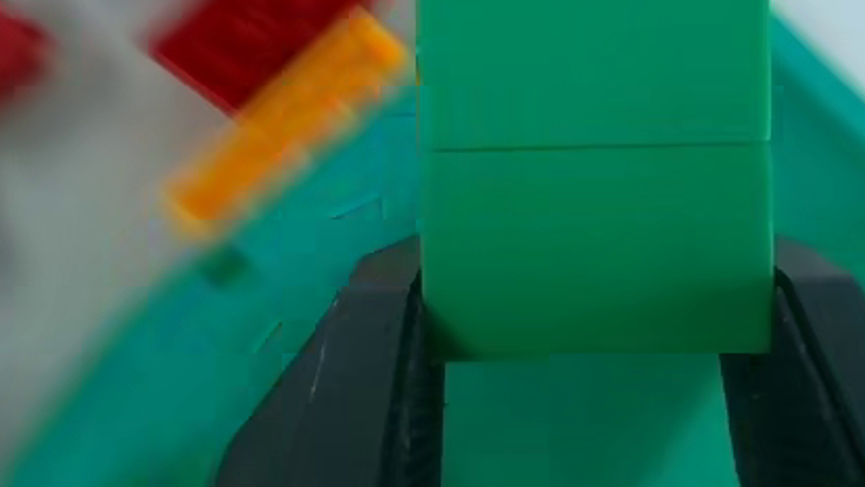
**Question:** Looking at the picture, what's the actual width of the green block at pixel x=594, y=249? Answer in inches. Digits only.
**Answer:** 0.7

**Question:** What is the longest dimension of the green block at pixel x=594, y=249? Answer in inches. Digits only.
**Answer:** 1.3

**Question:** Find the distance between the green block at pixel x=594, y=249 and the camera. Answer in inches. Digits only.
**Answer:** 3.0

